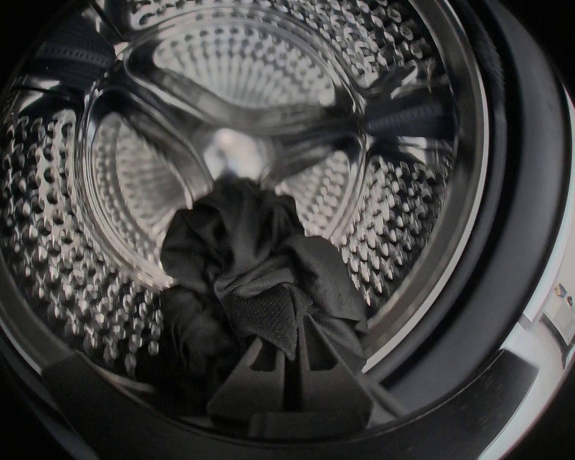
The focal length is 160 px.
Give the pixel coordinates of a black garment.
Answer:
[258,258]

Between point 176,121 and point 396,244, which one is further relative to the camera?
point 396,244

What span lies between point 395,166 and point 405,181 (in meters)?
0.034

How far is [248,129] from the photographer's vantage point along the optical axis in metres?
0.170

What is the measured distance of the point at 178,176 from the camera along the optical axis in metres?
0.166

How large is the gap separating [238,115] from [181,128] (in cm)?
7.1

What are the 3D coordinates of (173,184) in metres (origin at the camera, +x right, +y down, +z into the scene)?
(-0.146, -0.059, 0.170)

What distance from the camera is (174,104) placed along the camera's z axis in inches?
5.04

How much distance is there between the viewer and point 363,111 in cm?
22.7

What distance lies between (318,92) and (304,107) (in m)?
0.053

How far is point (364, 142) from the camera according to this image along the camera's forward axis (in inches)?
10.32

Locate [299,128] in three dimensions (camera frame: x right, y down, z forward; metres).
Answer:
(0.020, -0.147, 0.200)

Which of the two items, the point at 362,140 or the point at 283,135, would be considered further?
the point at 362,140

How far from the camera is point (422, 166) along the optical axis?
6.88 inches

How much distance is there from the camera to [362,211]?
0.955 ft

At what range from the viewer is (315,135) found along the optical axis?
0.708ft

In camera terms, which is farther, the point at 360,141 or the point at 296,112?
the point at 360,141

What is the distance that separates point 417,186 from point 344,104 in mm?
187
